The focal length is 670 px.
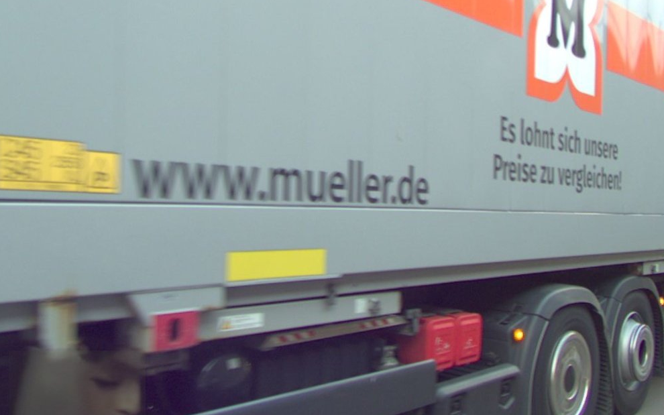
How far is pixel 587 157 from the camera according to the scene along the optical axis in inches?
177

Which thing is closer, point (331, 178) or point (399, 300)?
point (331, 178)

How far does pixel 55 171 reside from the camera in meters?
1.67

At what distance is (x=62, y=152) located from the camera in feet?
5.56

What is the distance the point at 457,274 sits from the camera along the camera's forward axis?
3431mm

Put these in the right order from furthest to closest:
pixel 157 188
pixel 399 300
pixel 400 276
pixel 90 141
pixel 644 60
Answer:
pixel 644 60
pixel 399 300
pixel 400 276
pixel 157 188
pixel 90 141

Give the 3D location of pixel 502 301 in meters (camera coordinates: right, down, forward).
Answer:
(1.02, 0.56, 4.29)

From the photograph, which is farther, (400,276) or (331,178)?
(400,276)

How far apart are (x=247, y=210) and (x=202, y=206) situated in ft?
0.67

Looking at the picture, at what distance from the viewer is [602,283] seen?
209 inches

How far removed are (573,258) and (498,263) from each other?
920 millimetres

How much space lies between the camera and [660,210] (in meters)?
5.67

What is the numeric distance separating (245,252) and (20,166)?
88 centimetres

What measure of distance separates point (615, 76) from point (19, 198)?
4162mm

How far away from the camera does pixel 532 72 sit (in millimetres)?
3903

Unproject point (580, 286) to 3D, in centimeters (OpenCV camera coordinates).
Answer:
(156, 49, 456)

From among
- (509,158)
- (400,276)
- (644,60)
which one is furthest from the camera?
(644,60)

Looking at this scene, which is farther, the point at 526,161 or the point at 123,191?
the point at 526,161

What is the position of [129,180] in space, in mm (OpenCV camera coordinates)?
(-603, -80, 1924)

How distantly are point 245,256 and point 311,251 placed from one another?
0.34 m

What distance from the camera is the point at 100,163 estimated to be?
69.7 inches

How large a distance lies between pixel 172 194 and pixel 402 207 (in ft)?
4.09

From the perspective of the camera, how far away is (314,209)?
8.53 ft
